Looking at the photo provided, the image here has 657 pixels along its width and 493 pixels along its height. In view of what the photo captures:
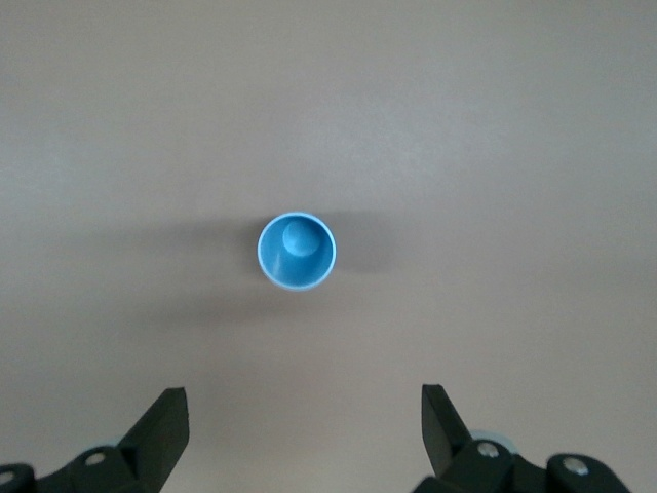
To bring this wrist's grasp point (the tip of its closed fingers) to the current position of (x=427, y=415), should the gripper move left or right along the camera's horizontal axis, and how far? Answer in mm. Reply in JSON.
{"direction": "right", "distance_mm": 45}

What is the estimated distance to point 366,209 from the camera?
0.49 meters

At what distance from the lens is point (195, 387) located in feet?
1.71

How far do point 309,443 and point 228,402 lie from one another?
12.3 centimetres

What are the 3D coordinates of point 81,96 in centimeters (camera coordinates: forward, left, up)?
(46.1, 29.2, 17.8)

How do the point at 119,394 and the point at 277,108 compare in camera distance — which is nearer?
the point at 277,108

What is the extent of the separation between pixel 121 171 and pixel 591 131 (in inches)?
22.29

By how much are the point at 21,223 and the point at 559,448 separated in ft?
2.50

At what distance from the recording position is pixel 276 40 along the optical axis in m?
0.45

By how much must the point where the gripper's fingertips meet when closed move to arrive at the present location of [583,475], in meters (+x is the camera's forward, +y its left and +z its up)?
(-0.073, -0.069, 0.007)

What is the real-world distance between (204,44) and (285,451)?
1.717 ft

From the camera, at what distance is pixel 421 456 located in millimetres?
539

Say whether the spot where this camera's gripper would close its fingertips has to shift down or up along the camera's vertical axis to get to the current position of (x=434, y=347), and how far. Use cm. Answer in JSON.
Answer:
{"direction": "down", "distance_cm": 6.9}

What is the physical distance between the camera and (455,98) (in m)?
0.46

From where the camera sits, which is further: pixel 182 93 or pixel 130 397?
pixel 130 397

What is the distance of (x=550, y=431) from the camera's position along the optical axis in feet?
1.75

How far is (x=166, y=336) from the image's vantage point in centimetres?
50.9

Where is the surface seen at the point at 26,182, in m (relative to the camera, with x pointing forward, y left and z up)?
(0.476, 0.369, 0.080)

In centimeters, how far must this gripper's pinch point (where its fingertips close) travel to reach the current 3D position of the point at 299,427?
41.1

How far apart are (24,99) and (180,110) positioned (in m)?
0.18

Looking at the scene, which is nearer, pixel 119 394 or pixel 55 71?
pixel 55 71

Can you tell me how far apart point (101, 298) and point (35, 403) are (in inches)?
6.86

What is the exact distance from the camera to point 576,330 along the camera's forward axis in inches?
20.13

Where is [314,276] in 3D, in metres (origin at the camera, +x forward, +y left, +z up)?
(0.437, 0.018, -0.031)

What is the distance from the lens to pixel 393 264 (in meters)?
0.50
